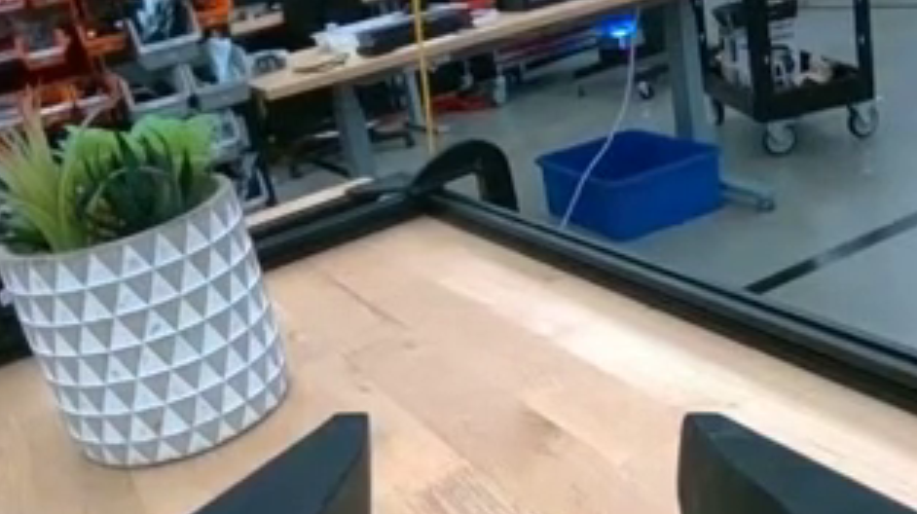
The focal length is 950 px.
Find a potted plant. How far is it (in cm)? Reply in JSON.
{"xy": [124, 255], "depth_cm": 45.5}
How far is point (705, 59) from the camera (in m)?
3.28
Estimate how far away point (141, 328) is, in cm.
46.8
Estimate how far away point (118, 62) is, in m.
2.10
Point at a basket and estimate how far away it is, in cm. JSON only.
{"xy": [649, 191], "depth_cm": 278.1}
